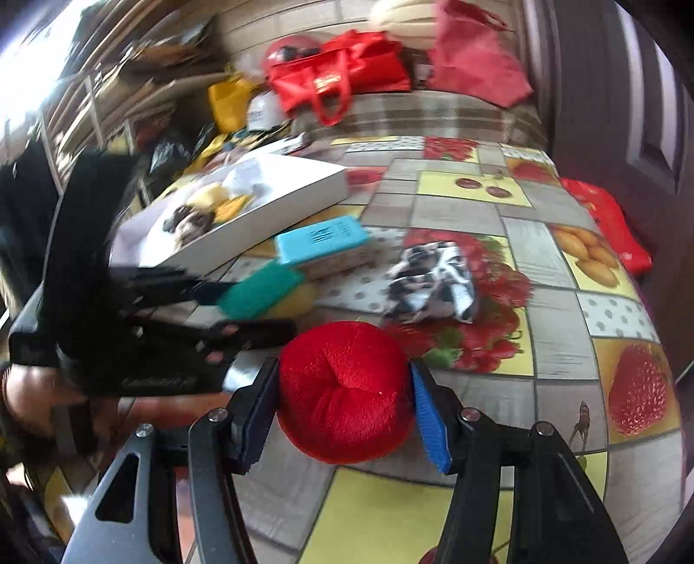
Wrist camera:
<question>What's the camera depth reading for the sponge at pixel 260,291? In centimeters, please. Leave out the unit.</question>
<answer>17.5</answer>
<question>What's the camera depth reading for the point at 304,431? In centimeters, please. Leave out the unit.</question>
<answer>9.4</answer>
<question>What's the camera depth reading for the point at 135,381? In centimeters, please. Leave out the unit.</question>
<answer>8.2</answer>
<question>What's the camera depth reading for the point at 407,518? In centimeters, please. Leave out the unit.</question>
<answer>9.0</answer>
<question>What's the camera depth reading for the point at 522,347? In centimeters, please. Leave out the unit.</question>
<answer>14.5</answer>
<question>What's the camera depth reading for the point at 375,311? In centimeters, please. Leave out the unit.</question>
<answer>19.1</answer>
